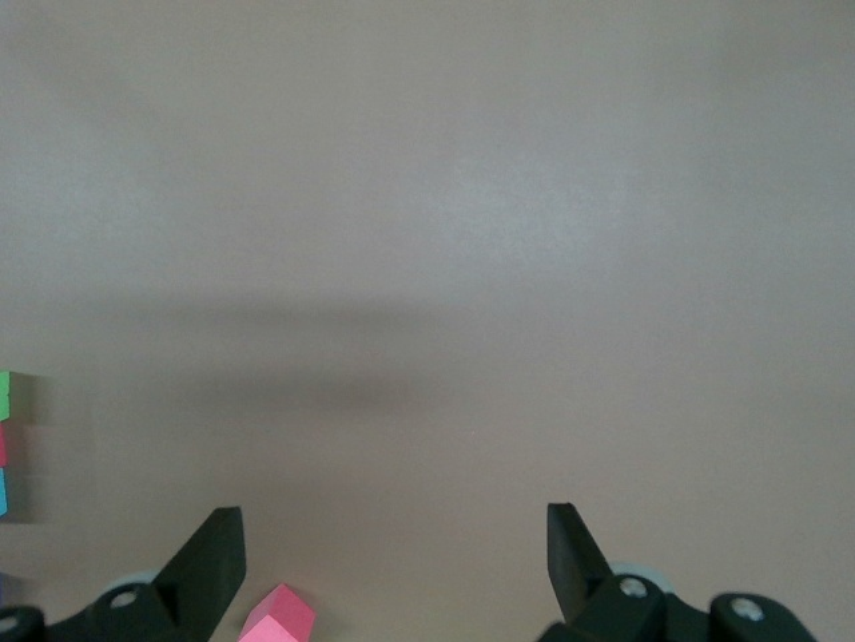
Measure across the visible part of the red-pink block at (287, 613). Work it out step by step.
True size ≈ 7.8 cm
Opposite edges: (250, 613), (314, 613)
Apparent size = 314 - 250 = 64 px
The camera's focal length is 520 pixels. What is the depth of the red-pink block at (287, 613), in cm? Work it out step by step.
Distance = focal length * true size / apparent size = 520 * 7.8 / 64 = 63.4 cm
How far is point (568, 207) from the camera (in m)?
0.583
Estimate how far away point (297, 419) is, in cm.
61.9
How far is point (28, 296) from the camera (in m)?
0.602
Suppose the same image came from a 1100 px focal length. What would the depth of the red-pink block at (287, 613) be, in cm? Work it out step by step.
Distance = focal length * true size / apparent size = 1100 * 7.8 / 64 = 134.1 cm
